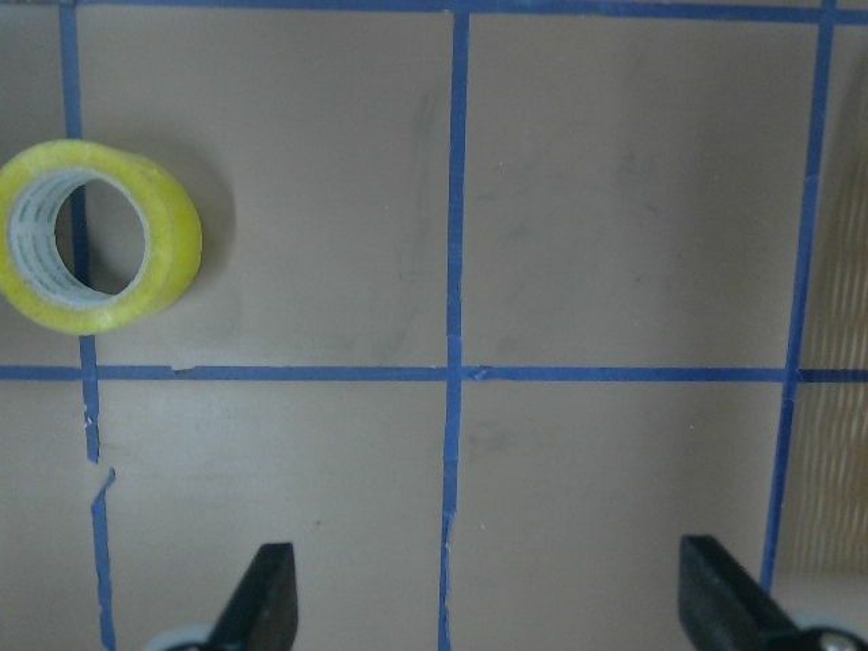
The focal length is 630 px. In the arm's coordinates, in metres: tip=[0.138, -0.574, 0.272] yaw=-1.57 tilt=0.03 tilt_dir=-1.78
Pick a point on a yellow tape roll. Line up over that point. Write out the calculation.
Yellow tape roll: at (44, 175)
Where the gripper would land: (443, 371)
Error right in the image ≈ -0.229 m
Error up in the image ≈ 0.127 m
Image right, in the arm's axes = (cos(yaw), sin(yaw)) = (cos(-1.57), sin(-1.57)) = (0.001, -1.000)
Image up, in the arm's axes = (-sin(yaw), cos(yaw)) = (1.000, 0.001)
Move = error right · image right + error up · image up = -0.229 · (0.001, -1.000) + 0.127 · (1.000, 0.001) = (0.127, 0.229) m
New position = tip + move = (0.138, -0.574) + (0.127, 0.229) = (0.265, -0.345) m
Length of the move = √(0.127² + 0.229²) = 0.262 m
Lined up to begin with (within 0.02 m)? 0.262 ≥ 0.02, so no
